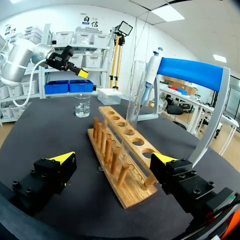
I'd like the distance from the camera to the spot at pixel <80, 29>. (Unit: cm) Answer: 148.6 cm
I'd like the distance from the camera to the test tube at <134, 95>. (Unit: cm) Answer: 16.1 cm
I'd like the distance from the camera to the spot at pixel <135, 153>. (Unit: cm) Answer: 15.0 cm
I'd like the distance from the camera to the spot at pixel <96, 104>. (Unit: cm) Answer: 56.0 cm
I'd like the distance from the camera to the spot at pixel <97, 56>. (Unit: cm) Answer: 147.4 cm
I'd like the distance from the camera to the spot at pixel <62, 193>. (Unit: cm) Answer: 13.4 cm
